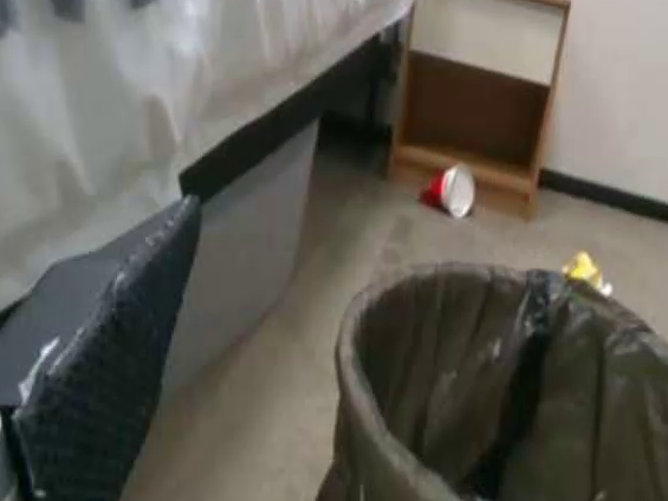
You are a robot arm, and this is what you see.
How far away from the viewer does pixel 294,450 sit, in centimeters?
approx. 65.5cm

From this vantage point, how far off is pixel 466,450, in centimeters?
approx. 43.8cm

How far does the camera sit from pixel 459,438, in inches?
approx. 17.2in

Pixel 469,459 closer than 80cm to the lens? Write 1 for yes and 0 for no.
1

